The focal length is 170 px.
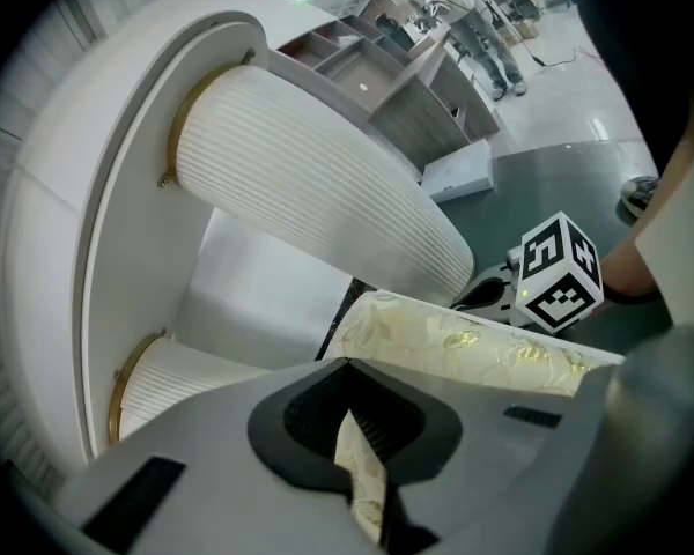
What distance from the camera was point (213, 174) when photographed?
0.200 meters

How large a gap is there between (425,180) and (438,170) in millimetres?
82

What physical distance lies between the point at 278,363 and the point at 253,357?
0.120 meters

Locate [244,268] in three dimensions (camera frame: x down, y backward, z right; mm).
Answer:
(-34, -647, -413)

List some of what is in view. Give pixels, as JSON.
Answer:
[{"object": "thin cream fabric strip", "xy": [356, 441]}]

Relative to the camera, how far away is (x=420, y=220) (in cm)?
32.4

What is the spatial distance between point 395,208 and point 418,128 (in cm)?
72.1

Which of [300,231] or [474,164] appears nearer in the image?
[300,231]

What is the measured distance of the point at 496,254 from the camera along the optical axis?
41.3 cm

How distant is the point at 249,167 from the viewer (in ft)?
0.668

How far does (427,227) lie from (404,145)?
2.473 feet

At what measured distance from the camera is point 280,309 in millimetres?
737

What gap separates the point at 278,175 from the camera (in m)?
0.220

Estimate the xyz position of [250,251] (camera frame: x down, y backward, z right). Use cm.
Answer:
(-10.4, -64.7, -38.9)

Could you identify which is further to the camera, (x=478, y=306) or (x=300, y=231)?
(x=300, y=231)

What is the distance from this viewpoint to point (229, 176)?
20.8 centimetres

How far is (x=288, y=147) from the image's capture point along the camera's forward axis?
0.666ft

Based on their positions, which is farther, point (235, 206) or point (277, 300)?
point (277, 300)
